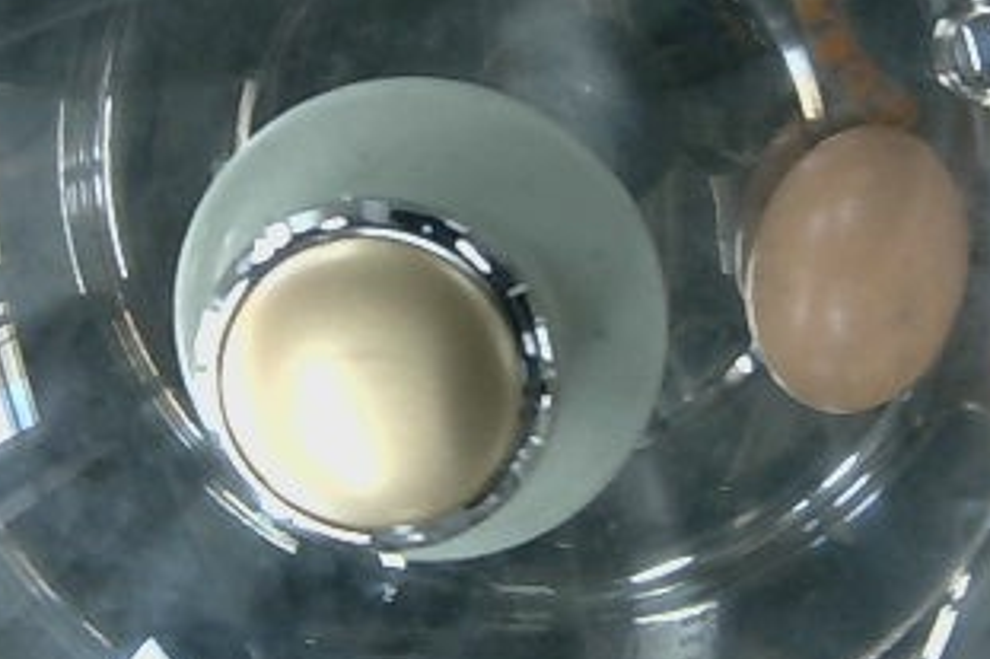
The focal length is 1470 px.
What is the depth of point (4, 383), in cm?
27.6
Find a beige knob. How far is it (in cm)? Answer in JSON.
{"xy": [374, 370], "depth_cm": 17.2}
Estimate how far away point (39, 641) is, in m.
0.27
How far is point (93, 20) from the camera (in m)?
0.28
